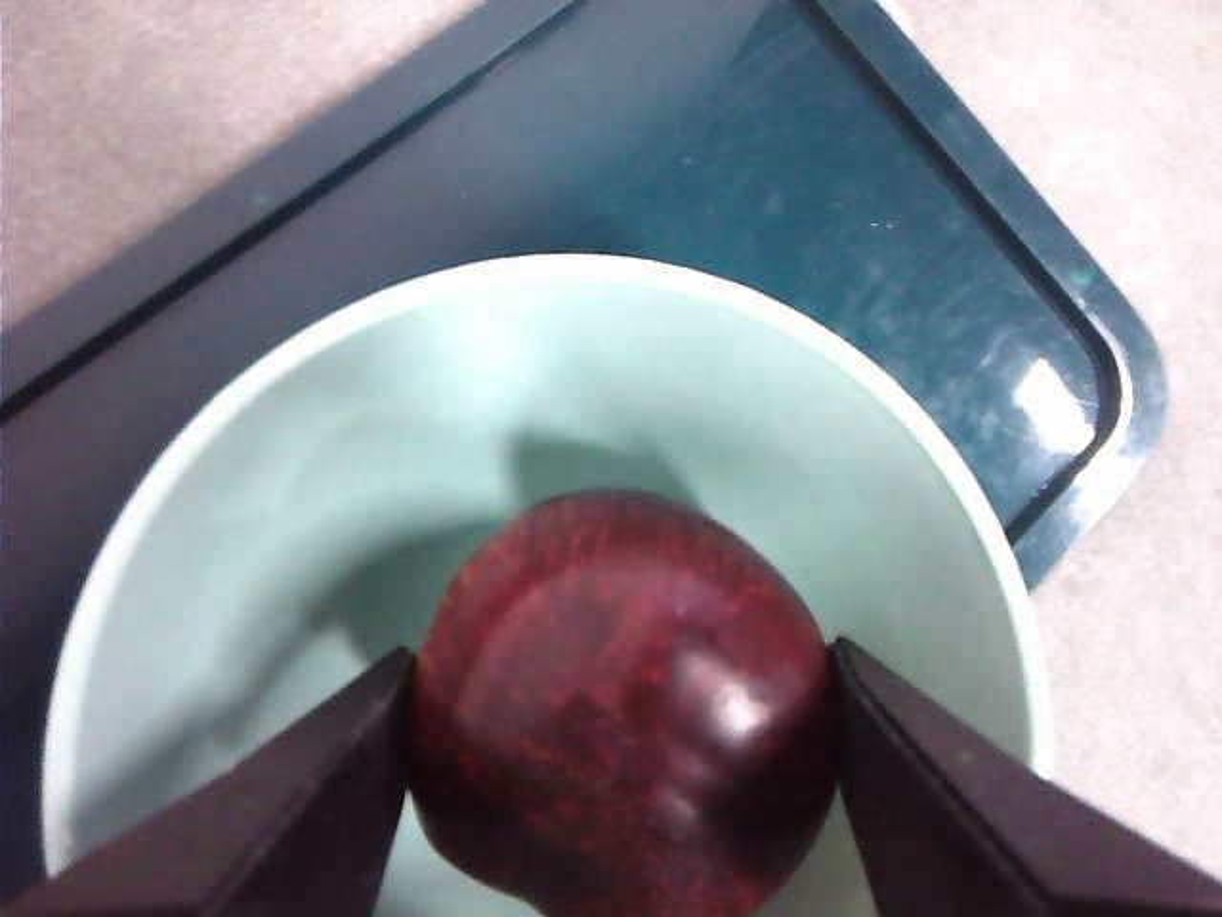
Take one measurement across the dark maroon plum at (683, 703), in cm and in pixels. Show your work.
Physical size ~ 5.2 cm
Edge pixels: (411, 703), (833, 703)
Size in the image = 833 - 411 = 422 px
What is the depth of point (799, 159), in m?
0.19
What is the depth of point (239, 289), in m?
0.16
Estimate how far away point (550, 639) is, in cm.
9.9
